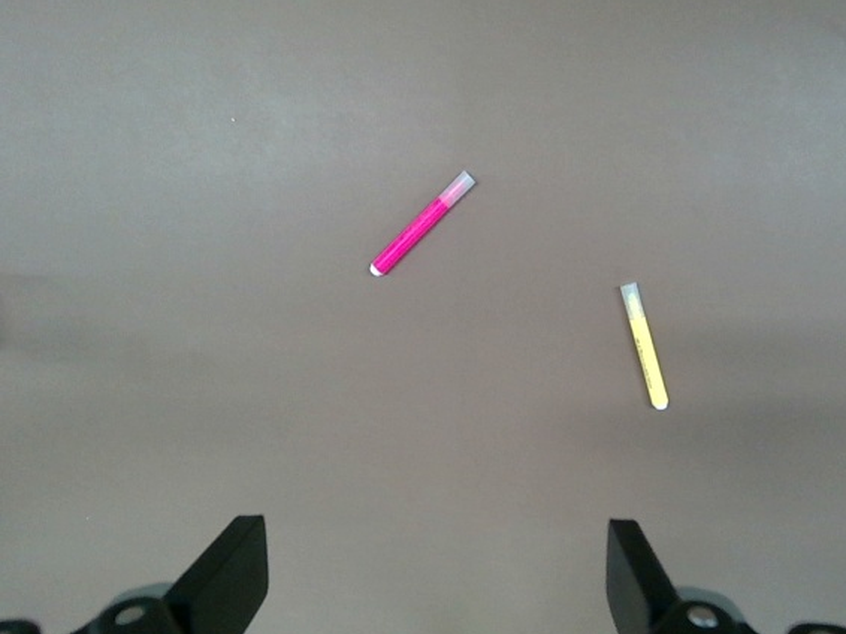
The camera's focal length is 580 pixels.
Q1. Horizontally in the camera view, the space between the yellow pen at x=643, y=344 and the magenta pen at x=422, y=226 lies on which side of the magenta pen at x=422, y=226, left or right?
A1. right

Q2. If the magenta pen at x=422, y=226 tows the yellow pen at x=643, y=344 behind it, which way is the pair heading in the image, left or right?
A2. left

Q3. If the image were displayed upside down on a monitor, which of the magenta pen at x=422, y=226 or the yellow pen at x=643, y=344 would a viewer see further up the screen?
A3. the yellow pen

